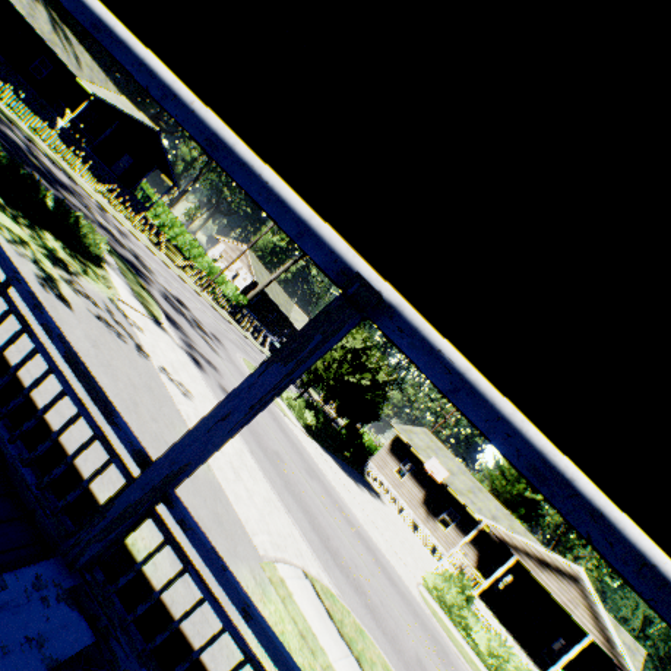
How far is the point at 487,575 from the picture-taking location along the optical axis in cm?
3304

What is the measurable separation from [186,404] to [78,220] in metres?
7.61

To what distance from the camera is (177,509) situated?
141 inches

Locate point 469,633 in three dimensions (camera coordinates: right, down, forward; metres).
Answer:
(5.92, 13.35, 20.97)

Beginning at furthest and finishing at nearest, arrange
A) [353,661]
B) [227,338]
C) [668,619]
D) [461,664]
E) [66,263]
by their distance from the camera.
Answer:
[227,338], [461,664], [66,263], [353,661], [668,619]

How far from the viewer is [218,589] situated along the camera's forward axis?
713 cm

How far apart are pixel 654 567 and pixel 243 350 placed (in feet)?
105

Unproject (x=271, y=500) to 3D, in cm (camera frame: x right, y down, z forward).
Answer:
(-181, 455, 1259)

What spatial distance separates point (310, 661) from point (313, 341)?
277 inches

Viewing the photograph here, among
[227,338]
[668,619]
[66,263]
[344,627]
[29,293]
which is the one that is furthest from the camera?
[227,338]

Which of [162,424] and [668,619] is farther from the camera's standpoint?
[162,424]

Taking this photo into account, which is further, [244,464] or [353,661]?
[244,464]

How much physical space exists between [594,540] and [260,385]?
8.39 feet

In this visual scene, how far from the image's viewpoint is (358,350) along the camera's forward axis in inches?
1175

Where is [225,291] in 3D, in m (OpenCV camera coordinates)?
(-10.74, -4.17, 44.60)

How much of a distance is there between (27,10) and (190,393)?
3915 centimetres

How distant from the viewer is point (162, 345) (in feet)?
50.0

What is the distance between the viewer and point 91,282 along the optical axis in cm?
1393

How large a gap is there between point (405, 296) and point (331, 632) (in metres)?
8.47

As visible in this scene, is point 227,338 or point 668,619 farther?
point 227,338

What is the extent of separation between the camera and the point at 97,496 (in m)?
6.28

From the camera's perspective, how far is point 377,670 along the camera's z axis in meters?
9.85

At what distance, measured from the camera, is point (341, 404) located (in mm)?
32129
